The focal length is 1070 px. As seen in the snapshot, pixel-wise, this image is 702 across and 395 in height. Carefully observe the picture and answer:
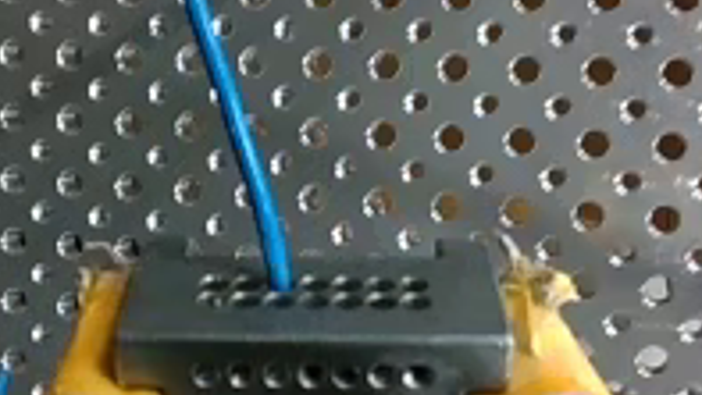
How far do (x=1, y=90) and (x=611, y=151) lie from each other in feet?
0.624

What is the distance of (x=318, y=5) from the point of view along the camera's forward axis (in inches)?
12.67

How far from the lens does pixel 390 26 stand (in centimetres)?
31.4

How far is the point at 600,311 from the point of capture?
0.320 m

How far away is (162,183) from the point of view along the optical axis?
334 mm

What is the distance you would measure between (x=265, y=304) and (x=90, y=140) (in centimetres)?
23.2

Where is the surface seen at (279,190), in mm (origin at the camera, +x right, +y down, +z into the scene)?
(-22, -2, 325)

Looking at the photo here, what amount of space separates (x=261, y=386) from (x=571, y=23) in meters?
0.212

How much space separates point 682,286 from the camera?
1.032 feet

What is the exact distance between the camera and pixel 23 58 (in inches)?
13.47

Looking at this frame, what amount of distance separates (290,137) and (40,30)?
9.1cm

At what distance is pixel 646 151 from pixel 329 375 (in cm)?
21.1

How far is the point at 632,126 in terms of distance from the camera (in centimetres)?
30.6

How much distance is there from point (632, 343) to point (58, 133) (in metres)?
0.189

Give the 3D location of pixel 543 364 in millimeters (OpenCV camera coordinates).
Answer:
(21, 19, 119)

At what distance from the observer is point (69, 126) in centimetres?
34.3

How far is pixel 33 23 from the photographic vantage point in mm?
344

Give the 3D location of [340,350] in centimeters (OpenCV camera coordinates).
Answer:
(-0.1, 1.6, 11.5)
